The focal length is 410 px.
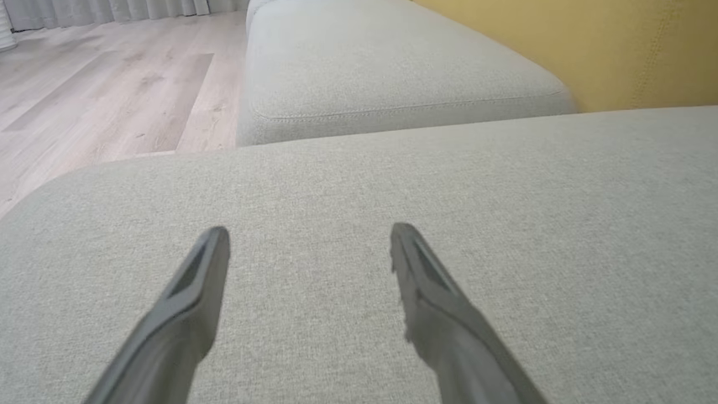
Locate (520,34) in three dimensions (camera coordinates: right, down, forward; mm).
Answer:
(337, -355, 904)

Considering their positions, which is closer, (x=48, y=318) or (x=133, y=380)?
(x=133, y=380)

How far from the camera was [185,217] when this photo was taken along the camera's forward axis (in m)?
0.333

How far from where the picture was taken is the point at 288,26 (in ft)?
3.302

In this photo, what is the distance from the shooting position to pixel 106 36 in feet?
8.934

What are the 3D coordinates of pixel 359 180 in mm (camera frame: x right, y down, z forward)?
(0, -20, 374)

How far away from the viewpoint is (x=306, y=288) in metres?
0.265

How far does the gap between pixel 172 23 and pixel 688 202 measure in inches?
138.98

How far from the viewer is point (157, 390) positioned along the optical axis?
0.201 feet

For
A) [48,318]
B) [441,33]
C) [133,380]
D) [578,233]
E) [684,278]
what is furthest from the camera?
[441,33]

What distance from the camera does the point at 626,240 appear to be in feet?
0.992

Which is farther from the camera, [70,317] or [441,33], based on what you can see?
[441,33]

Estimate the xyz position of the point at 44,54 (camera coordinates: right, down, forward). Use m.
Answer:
(-2.035, -0.966, 2.388)

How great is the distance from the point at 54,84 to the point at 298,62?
180.7 centimetres

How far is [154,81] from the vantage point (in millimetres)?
1839

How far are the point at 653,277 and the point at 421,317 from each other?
25.7 cm

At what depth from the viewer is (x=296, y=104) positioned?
0.638 m

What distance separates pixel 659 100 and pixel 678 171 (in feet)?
1.198

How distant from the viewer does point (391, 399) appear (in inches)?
8.23

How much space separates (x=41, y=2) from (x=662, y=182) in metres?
4.254

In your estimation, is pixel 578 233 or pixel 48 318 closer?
pixel 48 318

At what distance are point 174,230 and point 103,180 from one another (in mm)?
154

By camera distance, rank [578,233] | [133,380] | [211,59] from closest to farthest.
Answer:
[133,380] < [578,233] < [211,59]
